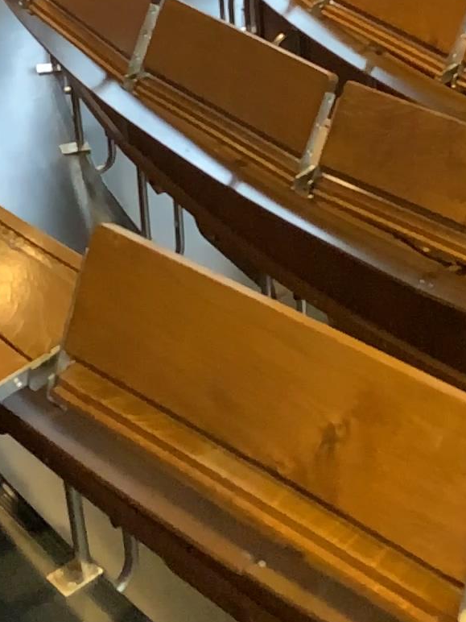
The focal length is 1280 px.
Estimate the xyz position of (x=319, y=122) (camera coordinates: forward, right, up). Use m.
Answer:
(2.28, 0.16, 0.34)

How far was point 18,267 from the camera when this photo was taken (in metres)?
1.70

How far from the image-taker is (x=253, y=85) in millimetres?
2416

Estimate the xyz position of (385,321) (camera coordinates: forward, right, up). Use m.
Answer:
(2.62, 0.31, -0.02)

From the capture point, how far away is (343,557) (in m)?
1.29

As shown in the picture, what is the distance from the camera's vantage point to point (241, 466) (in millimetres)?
1361

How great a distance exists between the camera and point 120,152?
3455 millimetres

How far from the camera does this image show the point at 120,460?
1.54 metres

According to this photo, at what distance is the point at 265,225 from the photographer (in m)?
2.86

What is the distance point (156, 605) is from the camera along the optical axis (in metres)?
2.46

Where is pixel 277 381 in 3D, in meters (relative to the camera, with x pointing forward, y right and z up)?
(1.32, 0.05, -0.07)

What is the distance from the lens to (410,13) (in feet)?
10.4
